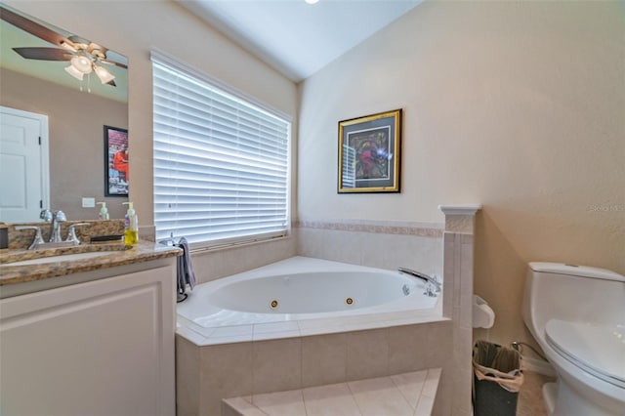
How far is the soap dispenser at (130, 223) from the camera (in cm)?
128.8
